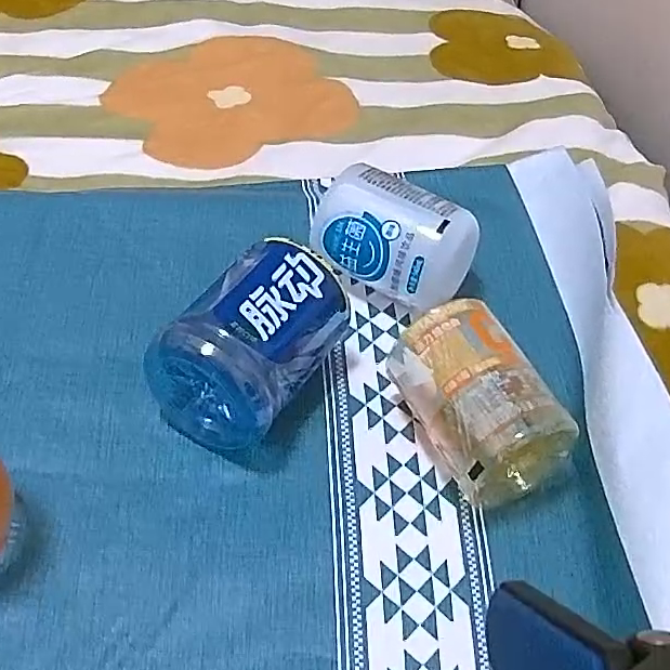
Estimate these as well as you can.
The span of the blue bottle from edge to edge is 6 centimeters.
Measured along its longest side, the blue bottle is about 10 centimeters.
Between the blue bottle and the flowered striped quilt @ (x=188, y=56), the greater distance from the camera belongs to the flowered striped quilt.
